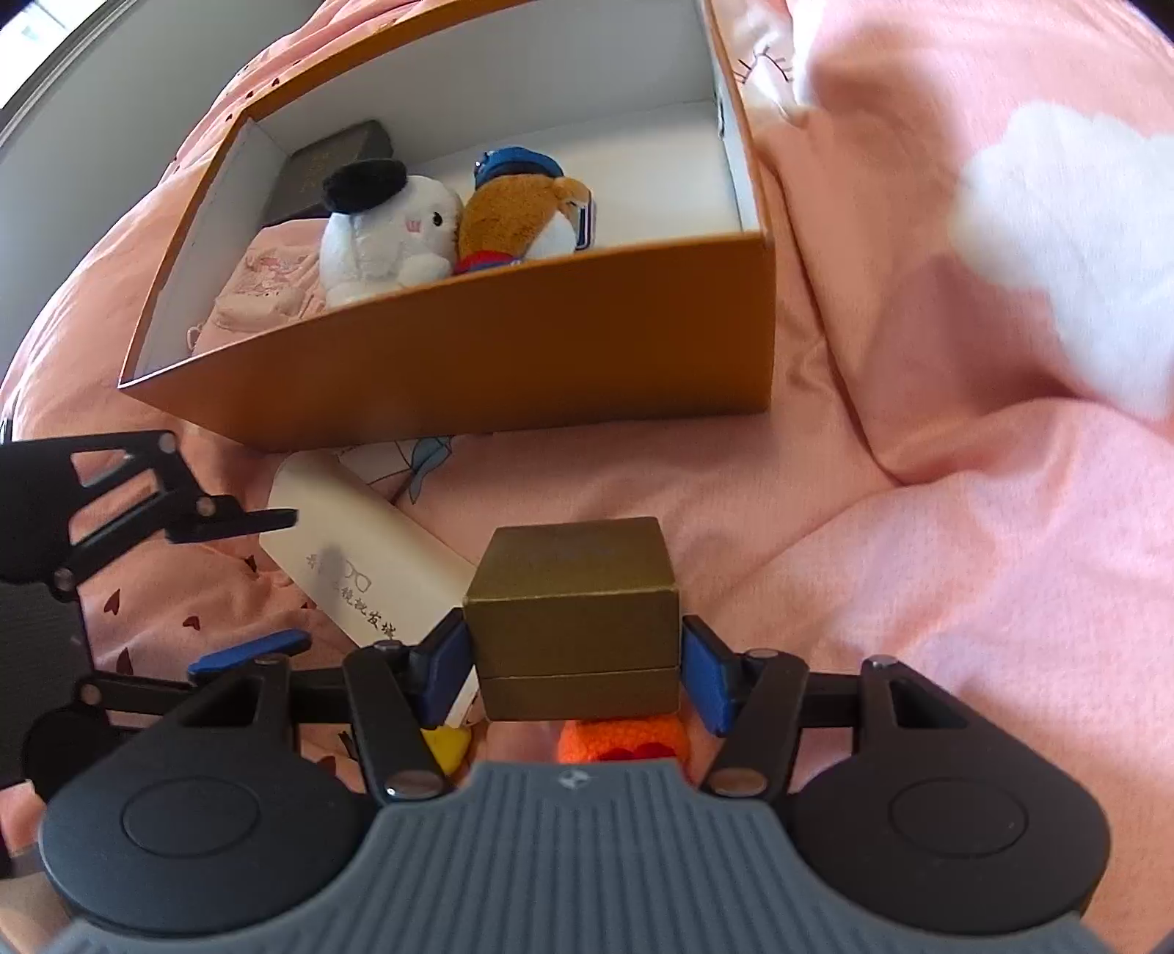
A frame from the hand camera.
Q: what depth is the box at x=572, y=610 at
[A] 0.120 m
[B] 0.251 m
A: [A] 0.120 m
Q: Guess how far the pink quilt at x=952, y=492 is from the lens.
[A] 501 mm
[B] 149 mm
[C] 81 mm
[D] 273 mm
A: [B] 149 mm
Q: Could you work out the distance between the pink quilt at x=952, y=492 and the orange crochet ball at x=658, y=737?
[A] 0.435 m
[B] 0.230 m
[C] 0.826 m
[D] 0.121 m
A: [D] 0.121 m
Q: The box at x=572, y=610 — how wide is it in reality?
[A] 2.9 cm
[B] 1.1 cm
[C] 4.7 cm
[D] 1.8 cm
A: [C] 4.7 cm
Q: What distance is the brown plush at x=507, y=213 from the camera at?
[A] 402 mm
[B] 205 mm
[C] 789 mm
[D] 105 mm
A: [B] 205 mm
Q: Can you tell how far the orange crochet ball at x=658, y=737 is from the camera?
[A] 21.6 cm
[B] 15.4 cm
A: [B] 15.4 cm
